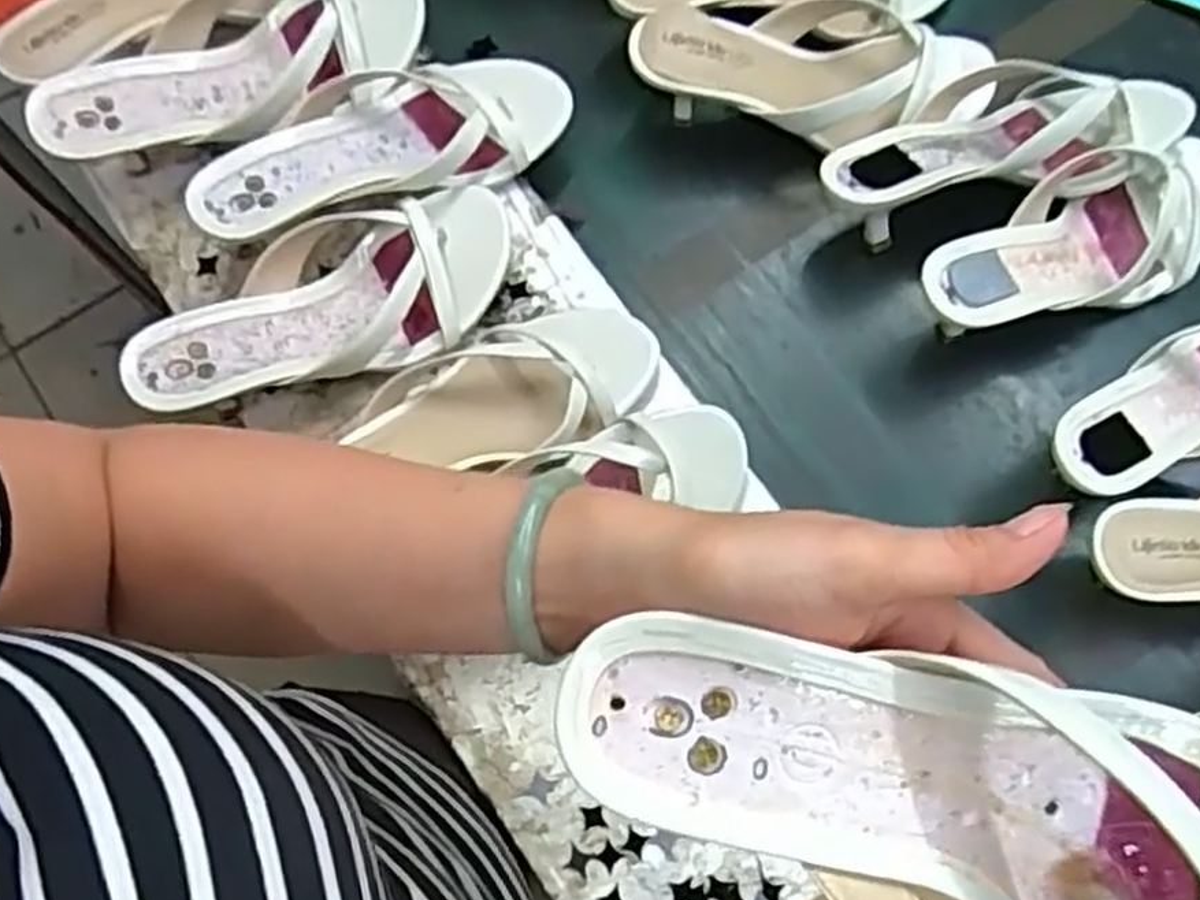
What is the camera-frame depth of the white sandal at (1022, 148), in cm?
65.4
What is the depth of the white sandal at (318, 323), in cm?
59.6
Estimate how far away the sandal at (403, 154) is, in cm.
61.9
